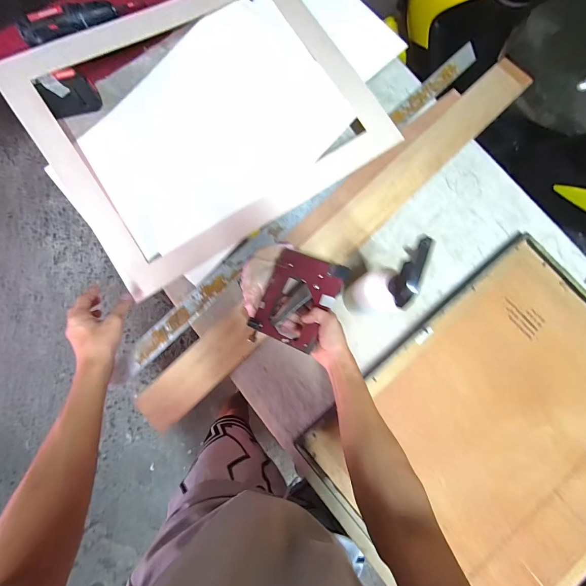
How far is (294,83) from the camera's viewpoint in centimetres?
60.1

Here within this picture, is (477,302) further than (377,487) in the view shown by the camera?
Yes

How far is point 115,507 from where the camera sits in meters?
1.227

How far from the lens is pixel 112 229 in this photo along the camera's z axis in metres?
0.549

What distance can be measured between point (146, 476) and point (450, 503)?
1.204 m

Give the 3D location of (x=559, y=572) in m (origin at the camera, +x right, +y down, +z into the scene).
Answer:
(0.459, 0.482, 0.513)

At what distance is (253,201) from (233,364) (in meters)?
0.314

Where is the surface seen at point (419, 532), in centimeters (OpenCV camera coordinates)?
(13.3, 25.0, 31.2)

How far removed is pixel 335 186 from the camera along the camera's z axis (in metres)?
0.587

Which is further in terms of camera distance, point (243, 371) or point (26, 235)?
point (26, 235)

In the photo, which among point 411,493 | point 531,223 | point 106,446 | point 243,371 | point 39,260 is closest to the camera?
point 411,493

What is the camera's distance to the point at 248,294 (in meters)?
0.565

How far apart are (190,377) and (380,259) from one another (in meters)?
0.432

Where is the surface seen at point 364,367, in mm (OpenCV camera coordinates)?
(135, 141, 562)

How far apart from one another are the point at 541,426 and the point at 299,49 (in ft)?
2.826

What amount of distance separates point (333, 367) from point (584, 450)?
0.497 meters

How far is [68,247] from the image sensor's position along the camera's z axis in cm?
136.1

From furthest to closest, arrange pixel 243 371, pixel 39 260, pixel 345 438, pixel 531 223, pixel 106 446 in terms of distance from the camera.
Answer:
pixel 39 260 > pixel 106 446 > pixel 531 223 > pixel 243 371 > pixel 345 438

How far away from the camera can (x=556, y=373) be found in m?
0.564

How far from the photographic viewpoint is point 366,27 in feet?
2.263

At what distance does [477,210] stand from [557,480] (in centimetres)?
52.6

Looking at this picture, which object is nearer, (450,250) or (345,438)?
(345,438)

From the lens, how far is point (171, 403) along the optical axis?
21.50 inches
